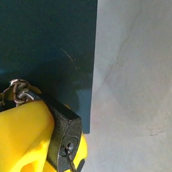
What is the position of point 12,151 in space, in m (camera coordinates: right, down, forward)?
(-0.033, 0.029, 0.103)

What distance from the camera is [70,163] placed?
0.391ft

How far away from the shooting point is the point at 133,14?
0.609ft

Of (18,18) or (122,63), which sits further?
(122,63)

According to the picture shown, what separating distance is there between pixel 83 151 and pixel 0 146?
0.175 feet

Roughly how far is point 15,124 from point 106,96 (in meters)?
0.137

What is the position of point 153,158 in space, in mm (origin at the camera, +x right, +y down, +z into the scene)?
(52, 55, 174)

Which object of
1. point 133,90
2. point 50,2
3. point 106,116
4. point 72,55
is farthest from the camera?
point 106,116

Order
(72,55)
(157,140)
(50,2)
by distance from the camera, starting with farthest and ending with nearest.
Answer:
1. (157,140)
2. (72,55)
3. (50,2)

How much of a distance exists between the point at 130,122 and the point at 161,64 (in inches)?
2.37

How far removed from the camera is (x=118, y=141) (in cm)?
21.8

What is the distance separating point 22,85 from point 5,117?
0.024 metres

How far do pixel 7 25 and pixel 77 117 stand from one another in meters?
0.051

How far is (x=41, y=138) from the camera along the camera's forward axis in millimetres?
107

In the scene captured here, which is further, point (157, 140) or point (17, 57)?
point (157, 140)

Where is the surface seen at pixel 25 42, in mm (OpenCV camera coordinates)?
(-28, -20, 108)

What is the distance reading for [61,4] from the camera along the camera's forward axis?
3.79 inches

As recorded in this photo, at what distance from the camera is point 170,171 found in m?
0.159

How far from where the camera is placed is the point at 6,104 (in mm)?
138

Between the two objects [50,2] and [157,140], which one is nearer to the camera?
[50,2]

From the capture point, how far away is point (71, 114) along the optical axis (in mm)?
110

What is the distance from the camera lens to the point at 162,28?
15.8 cm

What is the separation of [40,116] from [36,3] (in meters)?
0.050
